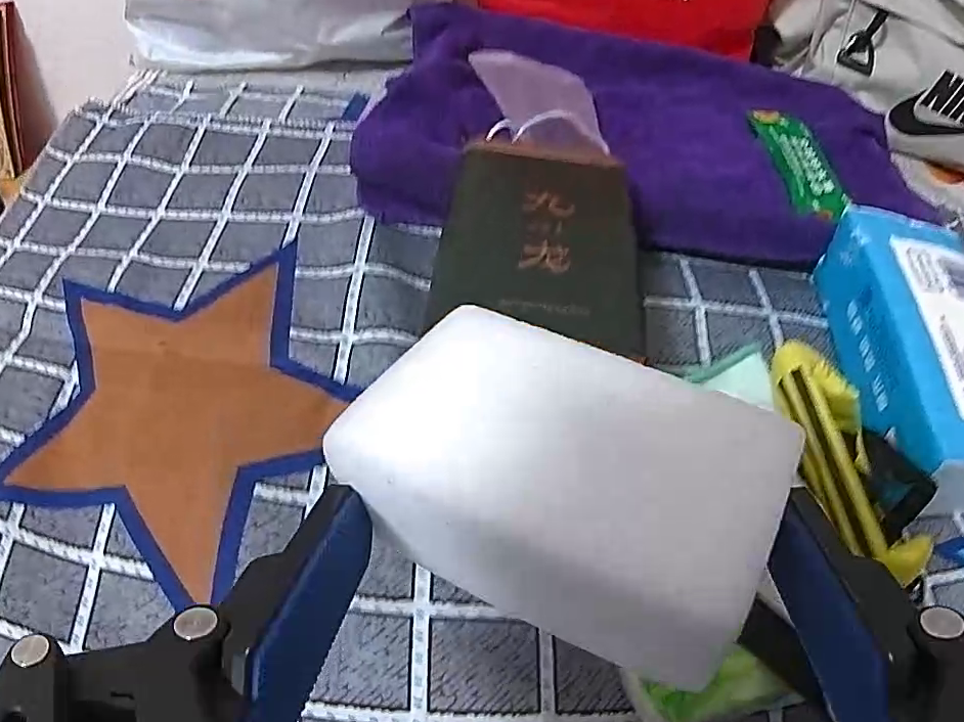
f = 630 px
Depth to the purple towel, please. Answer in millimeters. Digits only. 388
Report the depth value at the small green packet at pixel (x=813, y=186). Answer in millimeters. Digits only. 417
